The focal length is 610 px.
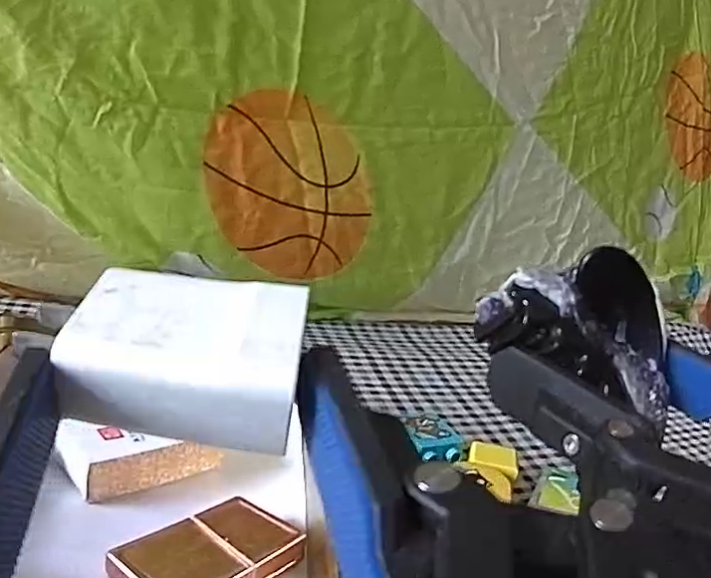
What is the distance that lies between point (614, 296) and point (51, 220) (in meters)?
0.44

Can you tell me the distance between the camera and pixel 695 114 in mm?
685

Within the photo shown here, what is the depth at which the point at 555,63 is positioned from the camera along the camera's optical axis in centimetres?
58.5

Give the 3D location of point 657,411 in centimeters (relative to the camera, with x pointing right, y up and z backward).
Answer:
(9.2, -3.8, -16.4)

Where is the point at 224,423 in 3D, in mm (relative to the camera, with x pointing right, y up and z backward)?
(-23, -25, -110)

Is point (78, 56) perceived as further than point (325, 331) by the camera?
No

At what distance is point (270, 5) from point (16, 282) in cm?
32.5

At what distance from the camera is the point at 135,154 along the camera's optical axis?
452 millimetres

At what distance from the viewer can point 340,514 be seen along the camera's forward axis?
92 millimetres

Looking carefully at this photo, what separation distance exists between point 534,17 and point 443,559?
60.2 centimetres

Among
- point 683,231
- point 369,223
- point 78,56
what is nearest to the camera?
point 78,56

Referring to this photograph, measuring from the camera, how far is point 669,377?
179 millimetres

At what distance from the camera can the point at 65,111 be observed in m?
0.42

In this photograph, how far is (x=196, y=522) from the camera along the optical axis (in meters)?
0.24

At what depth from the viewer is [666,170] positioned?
0.69 m

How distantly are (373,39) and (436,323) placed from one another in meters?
0.29

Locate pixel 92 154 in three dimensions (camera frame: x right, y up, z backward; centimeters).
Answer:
(-20.7, 10.5, -44.1)

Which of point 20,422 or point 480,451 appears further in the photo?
point 480,451

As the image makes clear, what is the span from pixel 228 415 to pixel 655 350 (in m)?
0.14

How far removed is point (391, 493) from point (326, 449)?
0.074 feet

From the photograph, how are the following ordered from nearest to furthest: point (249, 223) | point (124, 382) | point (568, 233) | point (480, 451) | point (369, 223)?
point (124, 382), point (480, 451), point (249, 223), point (369, 223), point (568, 233)

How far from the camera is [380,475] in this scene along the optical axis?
86mm

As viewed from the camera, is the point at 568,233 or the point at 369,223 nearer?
the point at 369,223
